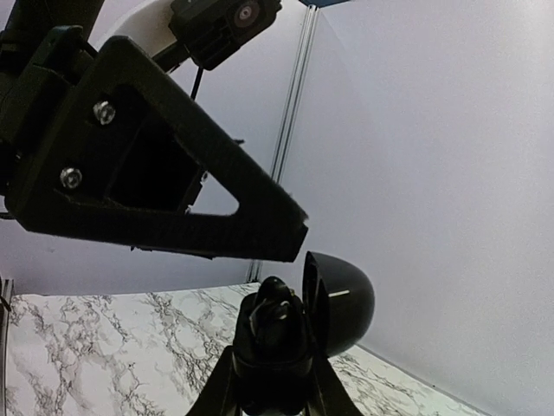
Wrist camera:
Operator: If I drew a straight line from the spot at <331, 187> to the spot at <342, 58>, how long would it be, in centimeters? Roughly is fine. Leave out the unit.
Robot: 39
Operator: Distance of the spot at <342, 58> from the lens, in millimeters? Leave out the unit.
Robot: 797
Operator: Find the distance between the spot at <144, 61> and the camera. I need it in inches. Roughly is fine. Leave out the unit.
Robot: 3
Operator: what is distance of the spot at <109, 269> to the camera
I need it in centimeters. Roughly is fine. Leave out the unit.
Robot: 68
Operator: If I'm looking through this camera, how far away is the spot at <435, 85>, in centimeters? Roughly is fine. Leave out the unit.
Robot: 59
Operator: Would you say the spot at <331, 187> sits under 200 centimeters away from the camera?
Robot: yes
